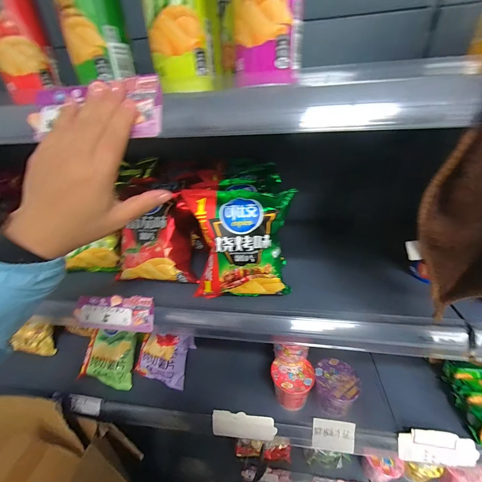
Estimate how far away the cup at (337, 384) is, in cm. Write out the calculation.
Edges: (337, 359), (337, 418)
Physical size ≈ 13.6 cm
Apparent size = 418 - 359 = 59 px
Focal length ≈ 240 px
Depth = focal length × physical size / apparent size = 240 × 13.6 / 59 = 55.3 cm
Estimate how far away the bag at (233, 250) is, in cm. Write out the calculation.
Edges: (180, 193), (295, 193)
Physical size ≈ 18.1 cm
Apparent size = 295 - 180 = 115 px
Depth = focal length × physical size / apparent size = 240 × 18.1 / 115 = 37.8 cm
